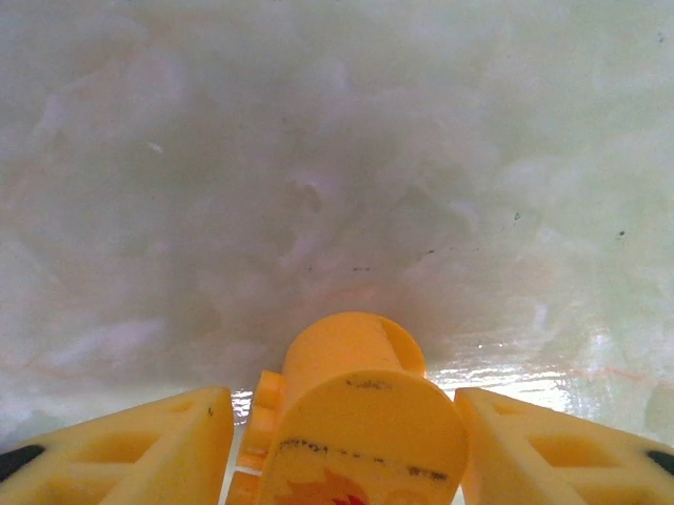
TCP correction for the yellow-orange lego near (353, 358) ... right by 0.1 inches, up by 0.7 inches
